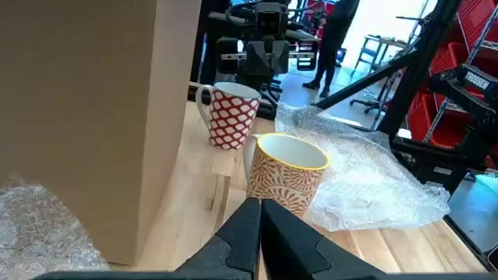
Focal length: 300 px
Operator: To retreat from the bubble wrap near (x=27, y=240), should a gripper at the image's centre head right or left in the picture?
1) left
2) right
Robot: 2
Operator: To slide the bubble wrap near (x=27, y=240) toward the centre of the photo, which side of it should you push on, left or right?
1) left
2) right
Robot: 1
